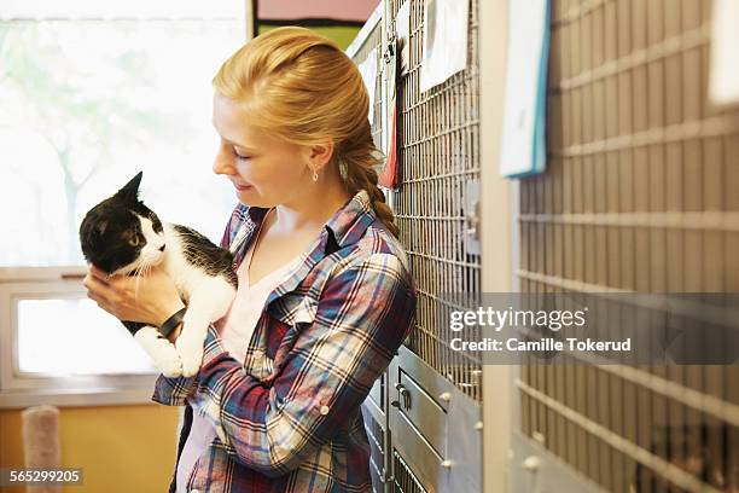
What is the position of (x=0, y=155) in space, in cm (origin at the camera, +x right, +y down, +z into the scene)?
(-136, -34, 307)

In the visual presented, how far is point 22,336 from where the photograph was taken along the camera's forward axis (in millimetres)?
3086

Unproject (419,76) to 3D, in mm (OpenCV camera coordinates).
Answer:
(80, -269, 1319)

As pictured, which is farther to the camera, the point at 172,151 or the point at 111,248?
the point at 172,151

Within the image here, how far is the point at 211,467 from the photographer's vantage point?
1291 millimetres

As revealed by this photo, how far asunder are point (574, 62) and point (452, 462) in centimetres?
60

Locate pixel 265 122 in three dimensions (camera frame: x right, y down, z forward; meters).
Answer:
(-0.15, -0.18, 1.22)

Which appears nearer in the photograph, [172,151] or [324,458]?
[324,458]

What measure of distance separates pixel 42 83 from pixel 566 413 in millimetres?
2808

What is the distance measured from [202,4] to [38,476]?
1.82 meters

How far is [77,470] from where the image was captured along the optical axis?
3029mm

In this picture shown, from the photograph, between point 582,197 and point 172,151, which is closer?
point 582,197

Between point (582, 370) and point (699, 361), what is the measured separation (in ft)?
0.55

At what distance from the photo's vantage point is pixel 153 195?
3125 mm

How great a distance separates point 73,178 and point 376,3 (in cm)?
130

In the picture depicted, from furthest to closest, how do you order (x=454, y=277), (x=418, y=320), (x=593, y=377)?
(x=418, y=320) → (x=454, y=277) → (x=593, y=377)

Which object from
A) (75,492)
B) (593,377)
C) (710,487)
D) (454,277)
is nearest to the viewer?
(710,487)

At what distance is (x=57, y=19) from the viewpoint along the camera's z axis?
3.07m

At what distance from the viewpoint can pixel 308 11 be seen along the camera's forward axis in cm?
312

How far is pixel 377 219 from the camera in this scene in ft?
4.44

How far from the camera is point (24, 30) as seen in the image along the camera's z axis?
3.05 m

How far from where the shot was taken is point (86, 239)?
1.48 metres

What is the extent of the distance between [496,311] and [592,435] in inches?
9.1
